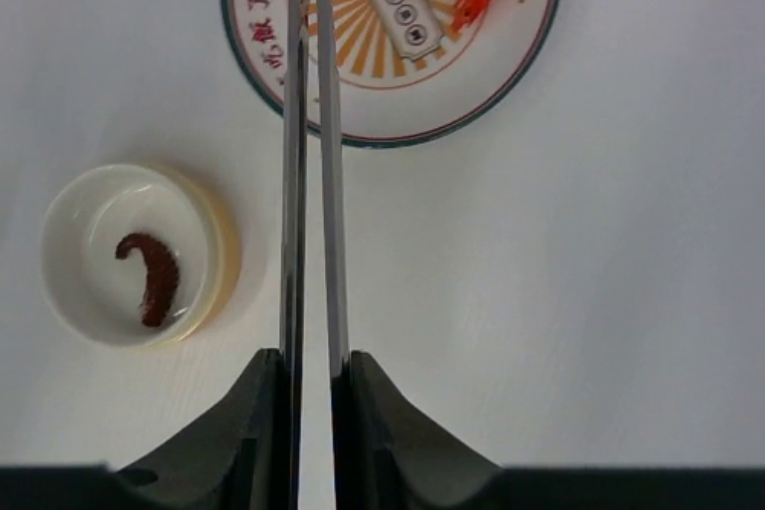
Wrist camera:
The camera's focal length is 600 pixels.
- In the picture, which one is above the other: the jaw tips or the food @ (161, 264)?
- In the picture, the food @ (161, 264) is above the jaw tips.
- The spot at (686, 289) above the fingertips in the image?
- Yes.
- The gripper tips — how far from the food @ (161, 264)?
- Looks like 24.8 centimeters.
